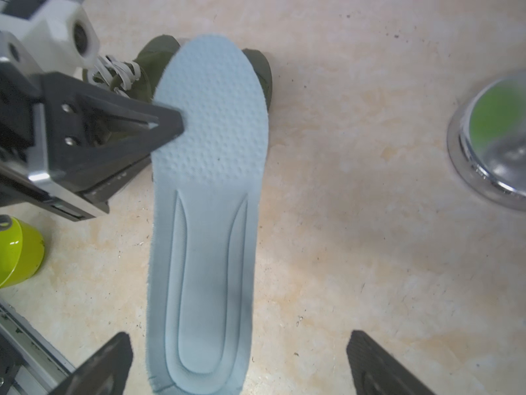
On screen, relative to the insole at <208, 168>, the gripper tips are lower.
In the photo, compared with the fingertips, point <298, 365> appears lower.
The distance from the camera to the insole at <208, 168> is 0.141 m.
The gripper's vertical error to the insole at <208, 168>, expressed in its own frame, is 0.046 m up.
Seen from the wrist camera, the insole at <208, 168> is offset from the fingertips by 0.022 m left.
